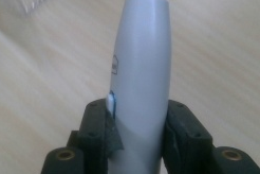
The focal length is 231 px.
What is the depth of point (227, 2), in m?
0.254
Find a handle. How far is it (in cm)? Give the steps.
Position in the image: (142, 106)
Edge pixels: (108, 99), (167, 104)
Apparent span = √((167 - 108)² + (104 - 99)²) = 59 px
Actual span ≈ 2.3 cm
Distance from the camera = focal length × actual span / apparent span = 231 × 2.3 / 59 = 9.0 cm
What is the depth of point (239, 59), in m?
0.234
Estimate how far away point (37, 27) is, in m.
0.231
